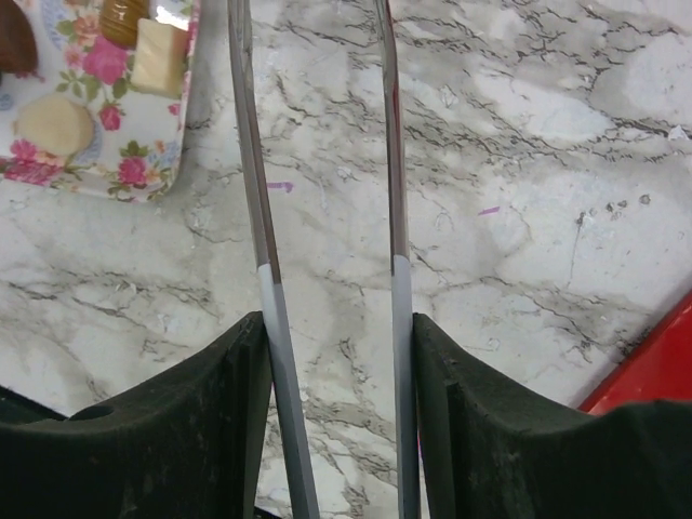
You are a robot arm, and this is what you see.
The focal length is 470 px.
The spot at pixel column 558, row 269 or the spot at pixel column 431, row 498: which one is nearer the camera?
spot at pixel column 431, row 498
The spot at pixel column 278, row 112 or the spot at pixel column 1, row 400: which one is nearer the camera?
spot at pixel column 278, row 112
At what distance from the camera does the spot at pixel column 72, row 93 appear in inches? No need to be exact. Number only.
10
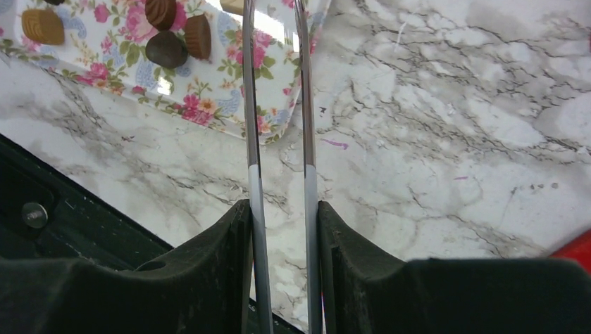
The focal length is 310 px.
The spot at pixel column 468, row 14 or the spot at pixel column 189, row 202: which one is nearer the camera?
spot at pixel column 468, row 14
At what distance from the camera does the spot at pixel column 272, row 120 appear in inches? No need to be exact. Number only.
11
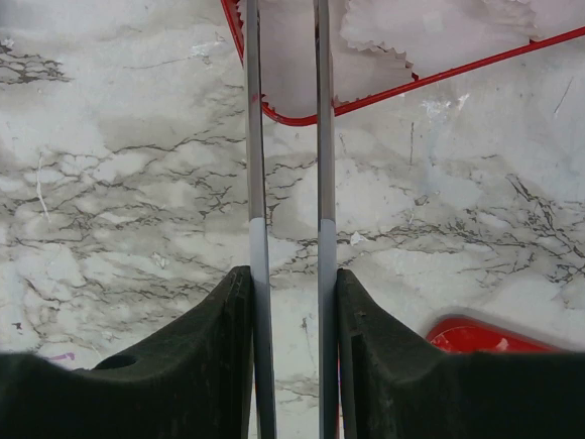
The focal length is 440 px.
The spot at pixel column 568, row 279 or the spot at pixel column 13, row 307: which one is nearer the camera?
spot at pixel column 568, row 279
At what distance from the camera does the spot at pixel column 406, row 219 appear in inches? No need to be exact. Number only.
10
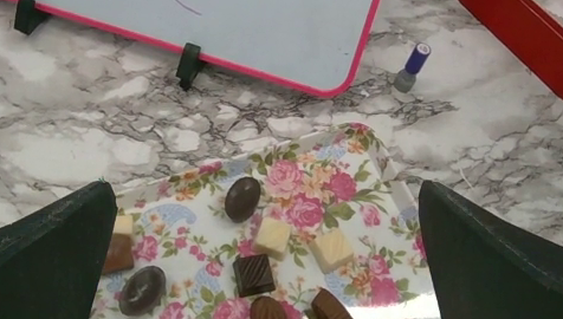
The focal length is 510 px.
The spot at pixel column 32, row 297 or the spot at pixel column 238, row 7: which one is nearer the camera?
spot at pixel column 32, row 297
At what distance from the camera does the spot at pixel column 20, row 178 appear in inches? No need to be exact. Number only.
16
